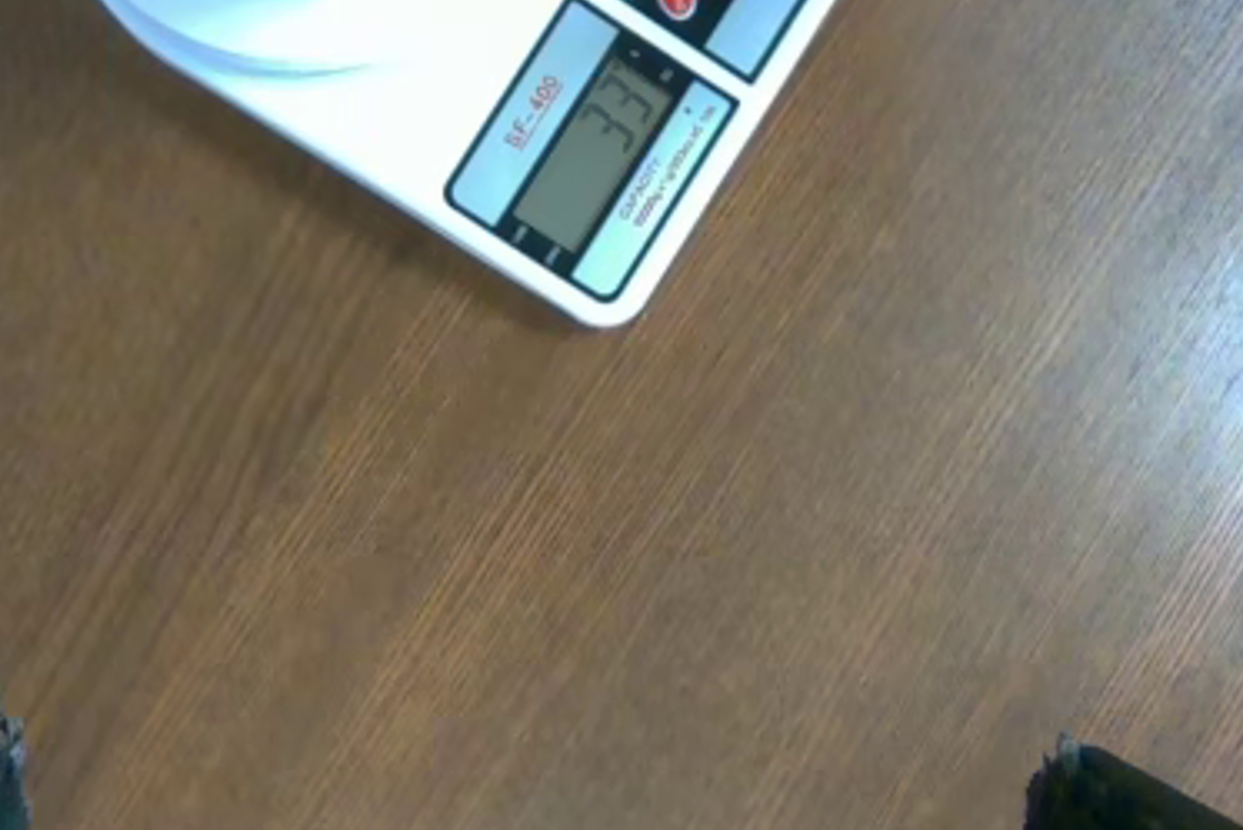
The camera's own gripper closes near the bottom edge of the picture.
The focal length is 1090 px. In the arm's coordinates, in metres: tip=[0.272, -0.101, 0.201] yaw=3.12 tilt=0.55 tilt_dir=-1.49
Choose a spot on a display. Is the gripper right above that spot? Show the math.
Display: at (624, 108)
Spot straight below the gripper: (584, 602)
Gap right in the image ≈ 0.010 m
Gap up in the image ≈ 0.135 m
Image right, in the arm's axes = (cos(yaw), sin(yaw)) = (cos(3.12), sin(3.12)) = (-1.000, 0.022)
Image up, in the arm's axes = (-sin(yaw), cos(yaw)) = (-0.022, -1.000)
Move = gap right * image right + gap up * image up = 0.010 * (-1.000, 0.022) + 0.135 * (-0.022, -1.000) = (-0.013, -0.135) m
New position = tip + move = (0.272, -0.101) + (-0.013, -0.135) = (0.259, -0.236) m
Distance to move = sqrt((-0.013)^2 + (-0.135)^2) = 0.136 m
Lined up (within 0.02 m)? 0.136 >= 0.02, so no
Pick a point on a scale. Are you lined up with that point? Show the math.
Scale: at (528, 88)
Spot straight below the gripper: (584, 602)
Gap right in the image ≈ -0.016 m
Gap up in the image ≈ 0.140 m
Image right, in the arm's axes = (cos(yaw), sin(yaw)) = (cos(3.12), sin(3.12)) = (-1.000, 0.022)
Image up, in the arm's axes = (-sin(yaw), cos(yaw)) = (-0.022, -1.000)
Move = gap right * image right + gap up * image up = -0.016 * (-1.000, 0.022) + 0.140 * (-0.022, -1.000) = (0.013, -0.140) m
New position = tip + move = (0.272, -0.101) + (0.013, -0.140) = (0.285, -0.241) m
Distance to move = sqrt(0.013^2 + (-0.140)^2) = 0.141 m
Lined up (within 0.02 m)? 0.141 >= 0.02, so no
